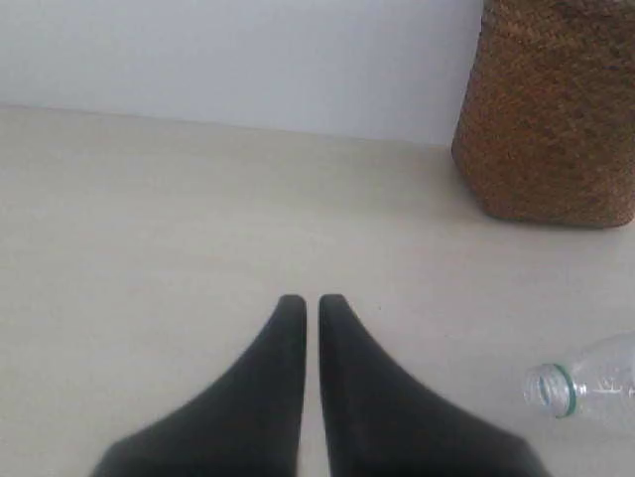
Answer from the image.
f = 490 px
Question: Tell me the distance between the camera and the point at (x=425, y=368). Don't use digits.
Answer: thirty-five centimetres

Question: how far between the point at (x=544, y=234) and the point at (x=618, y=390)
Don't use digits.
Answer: twenty centimetres

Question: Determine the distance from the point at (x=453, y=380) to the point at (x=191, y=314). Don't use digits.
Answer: nineteen centimetres

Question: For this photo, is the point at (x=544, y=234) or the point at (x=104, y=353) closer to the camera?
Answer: the point at (x=104, y=353)

